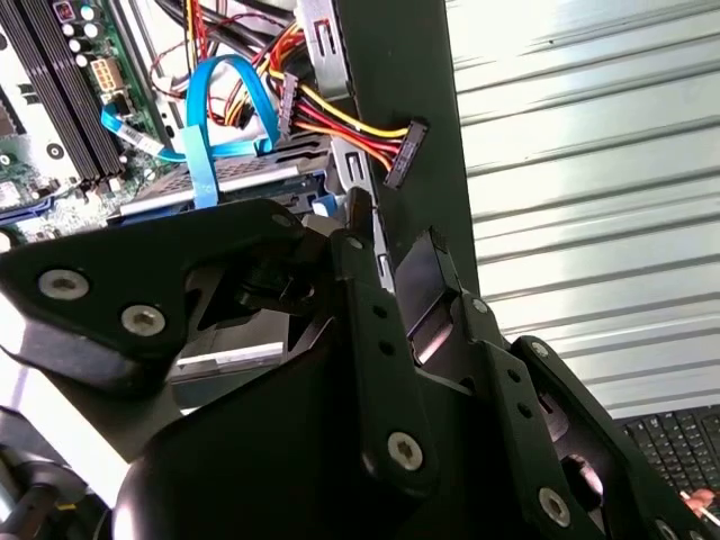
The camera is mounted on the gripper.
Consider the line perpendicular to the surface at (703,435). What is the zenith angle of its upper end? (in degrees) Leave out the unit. 10
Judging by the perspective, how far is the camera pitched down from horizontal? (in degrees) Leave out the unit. 62
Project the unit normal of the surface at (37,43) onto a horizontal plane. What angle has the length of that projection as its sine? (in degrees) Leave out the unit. 2
